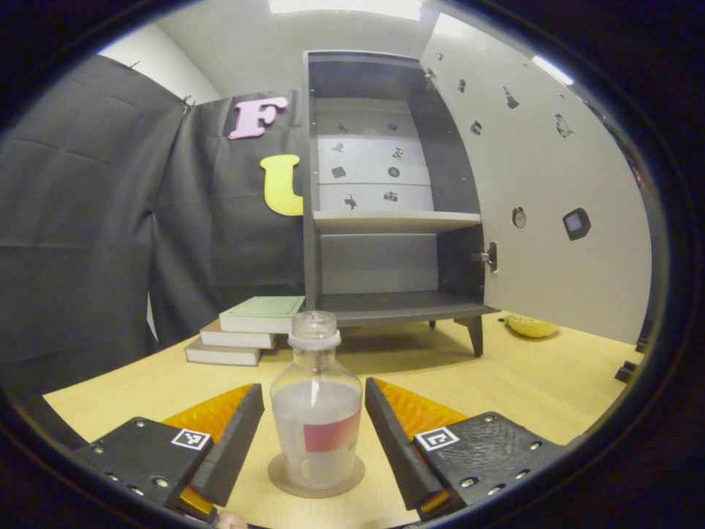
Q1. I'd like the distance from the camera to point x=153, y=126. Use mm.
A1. 673 millimetres

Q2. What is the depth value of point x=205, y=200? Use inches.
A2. 31.7 inches

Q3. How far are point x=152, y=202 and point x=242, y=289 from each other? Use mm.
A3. 640 millimetres

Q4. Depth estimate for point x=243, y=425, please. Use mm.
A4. 84 millimetres

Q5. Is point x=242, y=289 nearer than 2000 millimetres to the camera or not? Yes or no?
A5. yes

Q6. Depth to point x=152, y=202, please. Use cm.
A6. 73.0 centimetres

